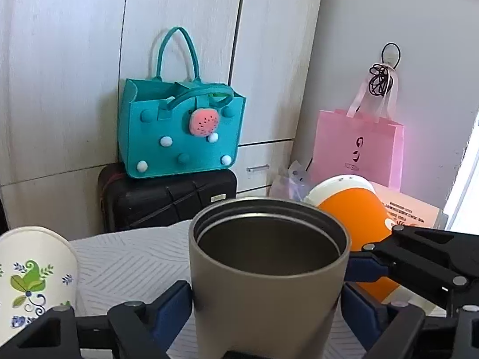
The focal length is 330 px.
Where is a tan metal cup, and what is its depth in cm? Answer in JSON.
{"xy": [268, 261], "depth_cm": 18.6}
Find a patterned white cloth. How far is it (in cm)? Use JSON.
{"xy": [135, 265], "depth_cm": 26.2}
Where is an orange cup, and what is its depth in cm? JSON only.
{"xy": [347, 197], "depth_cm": 28.5}
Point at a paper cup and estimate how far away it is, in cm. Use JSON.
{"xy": [31, 261], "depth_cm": 15.5}
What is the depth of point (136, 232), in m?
0.30
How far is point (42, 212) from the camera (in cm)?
74.9
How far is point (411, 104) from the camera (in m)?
0.86
